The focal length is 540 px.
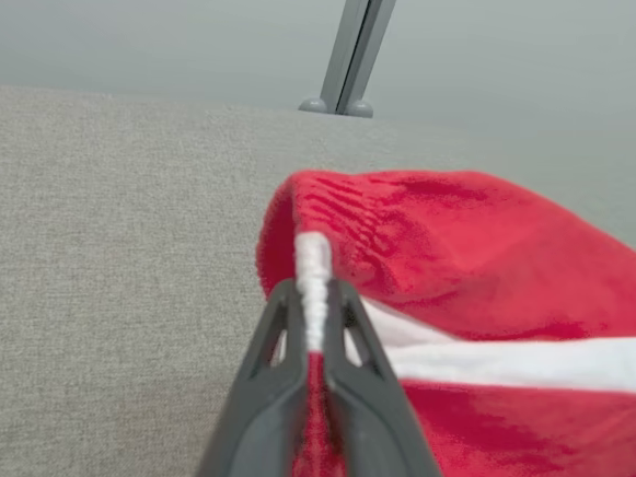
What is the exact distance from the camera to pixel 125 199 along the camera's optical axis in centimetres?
27.4

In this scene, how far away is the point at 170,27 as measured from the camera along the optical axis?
600 mm

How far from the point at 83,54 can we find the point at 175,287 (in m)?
0.47

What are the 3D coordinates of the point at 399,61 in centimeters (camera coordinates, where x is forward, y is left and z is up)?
(71.9, -10.7, 23.7)

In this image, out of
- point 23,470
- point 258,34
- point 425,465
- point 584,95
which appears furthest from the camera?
point 584,95

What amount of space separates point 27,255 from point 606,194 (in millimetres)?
397

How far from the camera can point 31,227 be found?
9.65 inches

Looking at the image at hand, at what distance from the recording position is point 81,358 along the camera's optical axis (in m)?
0.20

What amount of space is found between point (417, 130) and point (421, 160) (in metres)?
0.06

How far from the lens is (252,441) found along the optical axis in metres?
0.07

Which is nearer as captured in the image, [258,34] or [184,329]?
[184,329]

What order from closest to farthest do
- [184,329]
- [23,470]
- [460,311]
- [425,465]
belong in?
1. [425,465]
2. [460,311]
3. [23,470]
4. [184,329]

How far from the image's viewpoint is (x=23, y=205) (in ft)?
0.83

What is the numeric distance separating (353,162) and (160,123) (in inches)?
5.06

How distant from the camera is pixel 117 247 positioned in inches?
9.72

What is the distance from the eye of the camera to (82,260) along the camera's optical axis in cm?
23.6

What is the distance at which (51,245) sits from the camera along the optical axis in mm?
239

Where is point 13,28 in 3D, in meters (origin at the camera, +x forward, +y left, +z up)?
(0.559, 0.321, 0.221)

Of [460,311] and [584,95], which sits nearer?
[460,311]

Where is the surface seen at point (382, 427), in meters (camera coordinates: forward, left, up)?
(0.071, -0.008, -0.024)

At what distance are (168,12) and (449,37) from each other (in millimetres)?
359

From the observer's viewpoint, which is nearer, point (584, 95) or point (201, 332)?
point (201, 332)
